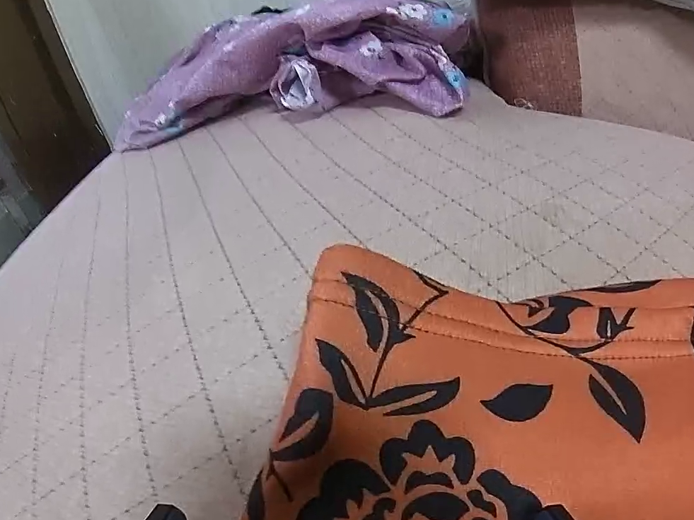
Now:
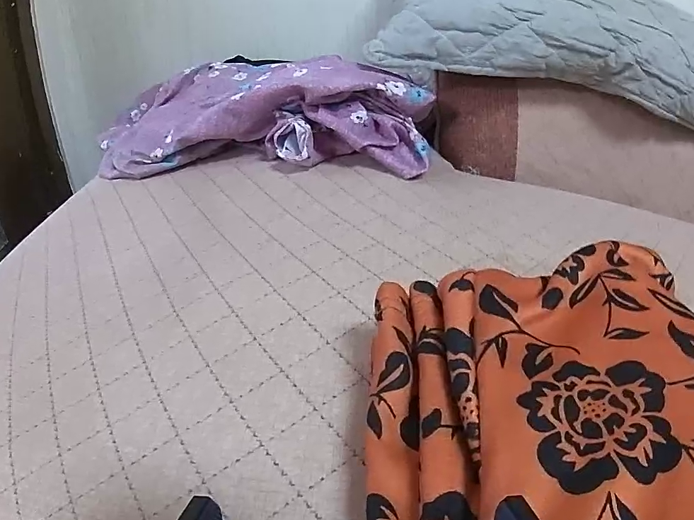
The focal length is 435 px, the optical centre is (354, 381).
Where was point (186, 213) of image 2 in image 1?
[177, 182]
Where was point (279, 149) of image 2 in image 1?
[284, 97]
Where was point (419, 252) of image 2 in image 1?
[432, 208]
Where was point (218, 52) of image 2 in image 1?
[244, 7]
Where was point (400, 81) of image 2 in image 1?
[419, 3]
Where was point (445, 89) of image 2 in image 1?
[486, 13]
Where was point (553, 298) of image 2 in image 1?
moved
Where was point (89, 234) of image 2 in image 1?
[85, 216]
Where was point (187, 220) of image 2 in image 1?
[175, 190]
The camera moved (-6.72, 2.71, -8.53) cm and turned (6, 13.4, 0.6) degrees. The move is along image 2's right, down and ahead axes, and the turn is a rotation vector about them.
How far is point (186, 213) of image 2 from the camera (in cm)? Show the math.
Match in image 1: (177, 182)
Lens distortion: too large to triangulate
Depth ≈ 39.4 cm
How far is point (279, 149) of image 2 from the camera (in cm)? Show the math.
Match in image 1: (284, 97)
Lens distortion: too large to triangulate
Depth ≈ 43.4 cm
